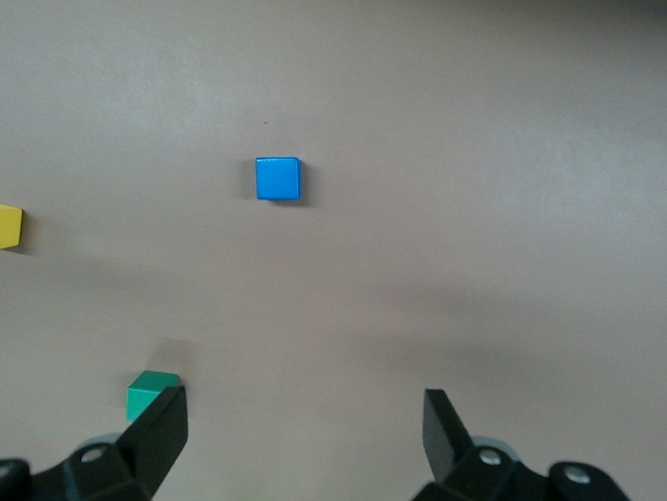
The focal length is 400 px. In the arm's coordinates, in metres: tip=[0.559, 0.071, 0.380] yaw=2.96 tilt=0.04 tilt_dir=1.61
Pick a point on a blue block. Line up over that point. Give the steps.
Blue block: at (278, 174)
Going straight down, the gripper lands at: (322, 252)
Error right in the picture: about -0.049 m
Error up in the picture: about 0.101 m
Picture right, in the arm's axes = (cos(yaw), sin(yaw)) = (cos(2.96), sin(2.96)) = (-0.984, 0.181)
Picture up, in the arm's axes = (-sin(yaw), cos(yaw)) = (-0.181, -0.984)
Move = error right * picture right + error up * picture up = -0.049 * (-0.984, 0.181) + 0.101 * (-0.181, -0.984) = (0.030, -0.108) m
New position = tip + move = (0.559, 0.071) + (0.030, -0.108) = (0.589, -0.037) m
Distance to move = sqrt(0.030^2 + (-0.108)^2) = 0.112 m
Lined up before the move (within 0.02 m)? 0.112 >= 0.02, so no
